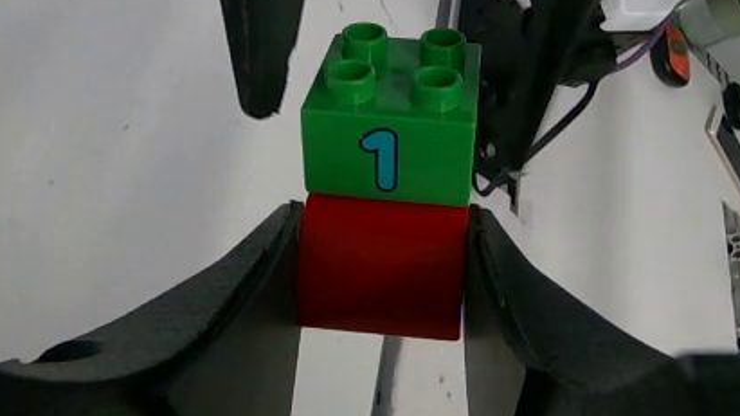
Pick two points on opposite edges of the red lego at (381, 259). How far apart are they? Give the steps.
Actual span ≈ 2.5 cm
Edge pixels: (375, 334), (386, 201)
Apparent span = √((386 - 375)² + (334 - 201)²) = 133 px
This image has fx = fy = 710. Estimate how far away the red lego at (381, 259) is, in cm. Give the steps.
Depth = focal length × actual span / apparent span = 710 × 2.5 / 133 = 13.3 cm
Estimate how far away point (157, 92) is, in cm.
38.5
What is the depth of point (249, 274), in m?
0.10
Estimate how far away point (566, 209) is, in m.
0.64
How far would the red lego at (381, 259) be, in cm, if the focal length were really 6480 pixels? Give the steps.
Depth = focal length × actual span / apparent span = 6480 × 2.5 / 133 = 121.8 cm
